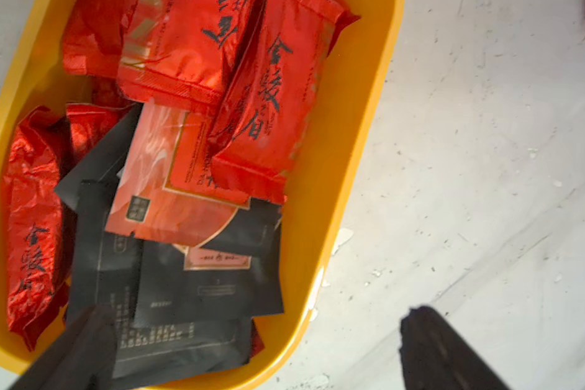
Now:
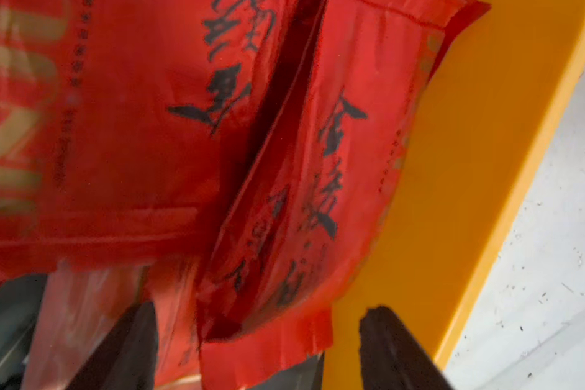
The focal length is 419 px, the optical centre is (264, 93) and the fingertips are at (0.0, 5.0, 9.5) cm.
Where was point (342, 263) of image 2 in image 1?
[284, 131]
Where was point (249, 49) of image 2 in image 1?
[236, 10]
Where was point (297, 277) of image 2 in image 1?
[259, 122]
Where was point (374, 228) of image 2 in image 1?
[301, 123]
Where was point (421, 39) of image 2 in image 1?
[320, 23]
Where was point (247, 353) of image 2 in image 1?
[236, 167]
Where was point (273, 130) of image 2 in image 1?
[247, 50]
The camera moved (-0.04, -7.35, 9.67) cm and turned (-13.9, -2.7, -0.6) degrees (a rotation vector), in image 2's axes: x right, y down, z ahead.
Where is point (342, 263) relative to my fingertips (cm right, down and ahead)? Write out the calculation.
Match in image 1: (284, 131)
Lens distortion: small
With the camera's turn undone = (284, 131) rotated by (13.9, 2.7, 0.6) degrees = (304, 29)
Disparity in y = 29 - 263 = -234 px
Pixels from centre = 29 - 93 = -64 px
Depth = (focal length * move down - pixels from centre * move ahead) / disparity = (419 * (-7.35) - (-64) * 9.67) / (-234) = (-3079.65 - (-618.88)) / (-234) = -2460.77 / (-234) = 10.5 cm
Right of the camera ~ 2.0 cm
Down from the camera ~ 4.0 cm
Offset = (right, down, depth) - fingertips = (2.0, 4.0, 10.5) - (0.0, 5.0, 9.5) = (2.0, -1.0, 1.0) cm
Between the fingers? maybe
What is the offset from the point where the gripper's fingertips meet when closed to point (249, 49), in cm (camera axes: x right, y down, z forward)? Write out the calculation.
Match in image 1: (236, 10)
Lens distortion: small
With the camera's turn undone = (236, 10) rotated by (13.9, 2.7, 0.6) degrees = (256, -103)
Disparity in y = -103 - 49 = -152 px
Pixels from centre = -103 - 93 = -196 px
Depth = (focal length * move down - pixels from centre * move ahead) / disparity = (419 * (-7.35) - (-196) * 9.67) / (-152) = (-3079.65 - (-1895.32)) / (-152) = -1184.33 / (-152) = 7.8 cm
Right of the camera = (x - centre x) * depth / focal length = (249 - 264) * 7.8 / 419 = -0.3 cm
Down from the camera = (y - centre y) * depth / focal length = (49 - 93) * 7.8 / 419 = -0.8 cm
Offset = (right, down, depth) - fingertips = (-0.3, -0.8, 7.8) - (0.0, 5.0, 9.5) = (-0.3, -5.8, -1.7) cm
Between the fingers? no
